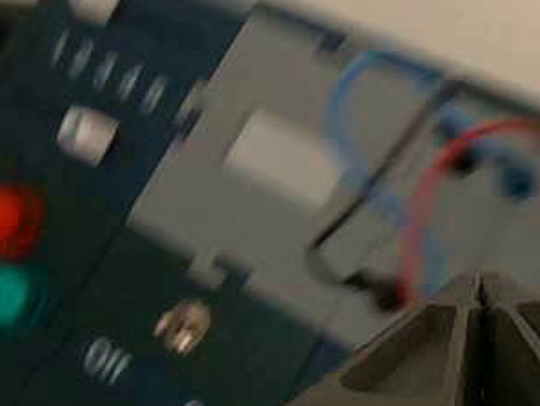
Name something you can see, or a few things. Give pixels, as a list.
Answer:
- black wire (368, 190)

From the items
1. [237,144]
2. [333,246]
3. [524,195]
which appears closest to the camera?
[524,195]

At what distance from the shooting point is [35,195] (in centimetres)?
34.9

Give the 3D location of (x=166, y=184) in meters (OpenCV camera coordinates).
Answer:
(-0.039, -0.008, 0.325)

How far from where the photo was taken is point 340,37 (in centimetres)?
31.0

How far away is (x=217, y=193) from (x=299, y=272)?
0.161 feet

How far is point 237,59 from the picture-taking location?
12.93 inches

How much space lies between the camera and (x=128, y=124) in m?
0.341

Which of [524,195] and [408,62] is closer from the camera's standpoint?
[524,195]

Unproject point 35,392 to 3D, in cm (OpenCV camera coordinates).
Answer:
(-8.6, 7.2, 32.2)

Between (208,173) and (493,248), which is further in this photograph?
(208,173)

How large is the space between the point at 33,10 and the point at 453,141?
214 mm

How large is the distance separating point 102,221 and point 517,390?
0.821ft

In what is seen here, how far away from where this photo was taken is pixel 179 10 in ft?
1.141

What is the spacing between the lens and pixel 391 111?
0.955 ft

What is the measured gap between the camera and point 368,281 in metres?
0.277

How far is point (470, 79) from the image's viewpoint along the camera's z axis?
281 mm

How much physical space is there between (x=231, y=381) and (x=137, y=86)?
5.27 inches
